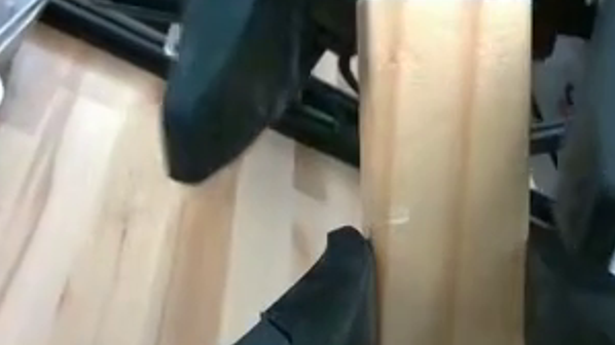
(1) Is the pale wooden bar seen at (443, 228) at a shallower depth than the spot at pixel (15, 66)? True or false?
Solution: True
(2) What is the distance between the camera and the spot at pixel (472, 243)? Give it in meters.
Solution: 0.100 meters
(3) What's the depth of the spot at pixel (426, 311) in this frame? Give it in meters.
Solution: 0.101 meters
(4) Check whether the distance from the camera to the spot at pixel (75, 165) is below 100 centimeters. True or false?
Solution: True
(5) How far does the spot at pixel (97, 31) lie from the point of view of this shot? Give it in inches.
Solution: 19.2 inches
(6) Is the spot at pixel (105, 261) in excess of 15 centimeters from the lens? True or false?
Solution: True
